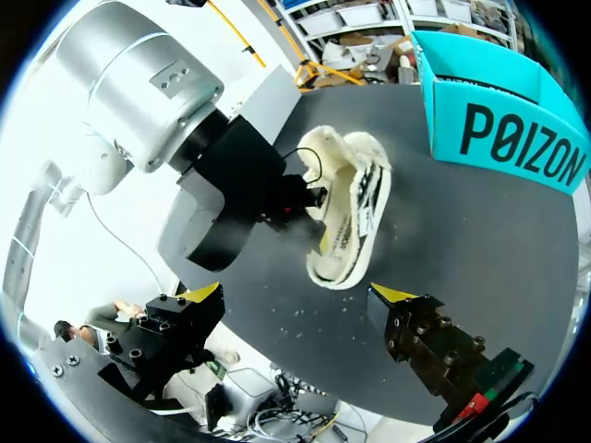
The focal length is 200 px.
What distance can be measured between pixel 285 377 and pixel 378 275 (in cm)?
91.9

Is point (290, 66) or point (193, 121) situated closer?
point (193, 121)

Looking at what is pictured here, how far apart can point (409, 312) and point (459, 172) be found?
1.004 ft

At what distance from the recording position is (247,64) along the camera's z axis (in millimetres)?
1607

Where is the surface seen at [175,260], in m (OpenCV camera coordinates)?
(-0.368, 0.130, 0.509)

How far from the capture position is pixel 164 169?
127.6 cm

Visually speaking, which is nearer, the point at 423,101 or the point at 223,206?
the point at 223,206

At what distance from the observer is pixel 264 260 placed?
0.349 meters

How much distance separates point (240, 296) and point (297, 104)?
1.795 ft

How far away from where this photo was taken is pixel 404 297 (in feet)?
0.249

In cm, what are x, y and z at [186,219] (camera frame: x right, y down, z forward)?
(-35.0, 0.2, 56.2)

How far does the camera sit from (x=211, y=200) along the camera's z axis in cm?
13.0

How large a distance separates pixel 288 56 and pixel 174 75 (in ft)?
7.634

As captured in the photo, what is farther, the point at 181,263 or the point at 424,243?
the point at 181,263

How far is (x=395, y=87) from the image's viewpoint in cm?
37.6

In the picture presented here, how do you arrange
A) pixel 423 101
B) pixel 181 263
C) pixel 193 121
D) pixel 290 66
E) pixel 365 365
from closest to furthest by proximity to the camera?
pixel 193 121
pixel 365 365
pixel 423 101
pixel 181 263
pixel 290 66

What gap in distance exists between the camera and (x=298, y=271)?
0.308 m

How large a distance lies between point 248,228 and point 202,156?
0.205 ft

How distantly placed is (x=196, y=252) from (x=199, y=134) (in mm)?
81

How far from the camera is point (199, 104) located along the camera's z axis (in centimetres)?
9.9

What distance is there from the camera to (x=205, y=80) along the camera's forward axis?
0.095 metres

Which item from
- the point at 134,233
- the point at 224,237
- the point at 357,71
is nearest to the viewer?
the point at 224,237

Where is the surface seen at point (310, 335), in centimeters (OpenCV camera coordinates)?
(2.3, 17.4, 25.3)
